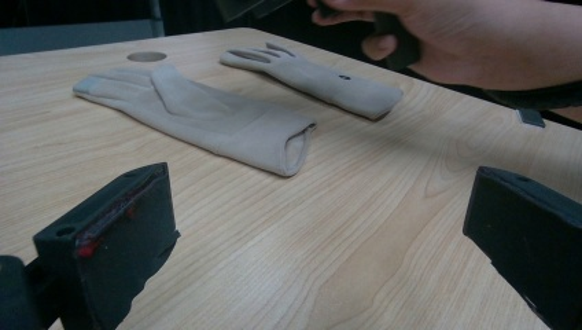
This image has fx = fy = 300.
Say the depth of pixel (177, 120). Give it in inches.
Around 10.5 inches.

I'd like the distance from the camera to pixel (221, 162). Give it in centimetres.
Depth: 22.1 centimetres.

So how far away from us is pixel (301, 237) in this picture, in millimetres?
Maybe 169 millimetres.

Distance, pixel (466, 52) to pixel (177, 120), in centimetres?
Somewhere around 23.3 centimetres.

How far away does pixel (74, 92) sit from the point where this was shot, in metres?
About 0.294 metres from the camera.

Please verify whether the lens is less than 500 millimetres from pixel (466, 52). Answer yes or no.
yes

